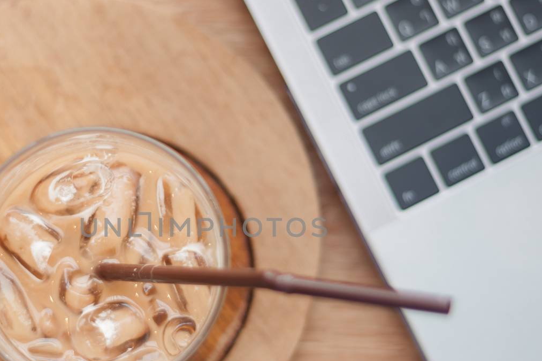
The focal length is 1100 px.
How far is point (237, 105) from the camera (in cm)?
40.6
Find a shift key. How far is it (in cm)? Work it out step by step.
Location: (418, 124)
Edges: (369, 147), (465, 100)
Size in the image = sqrt((465 - 369)^2 + (147 - 100)^2) = 107 px
Actual size ≈ 3.9 cm
Depth = focal length * actual size / size in the image = 1100 * 3.9 / 107 = 40.1 cm
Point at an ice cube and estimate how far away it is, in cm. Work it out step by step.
Location: (114, 214)
Edges: (98, 258), (131, 168)
Size in the image = sqrt((131 - 98)^2 + (258 - 168)^2) = 96 px
Actual size ≈ 3.5 cm
Depth = focal length * actual size / size in the image = 1100 * 3.5 / 96 = 40.1 cm
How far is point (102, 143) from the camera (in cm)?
40.0
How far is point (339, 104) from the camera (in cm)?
40.4
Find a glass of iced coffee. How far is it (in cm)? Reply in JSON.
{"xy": [65, 248], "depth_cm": 40.1}
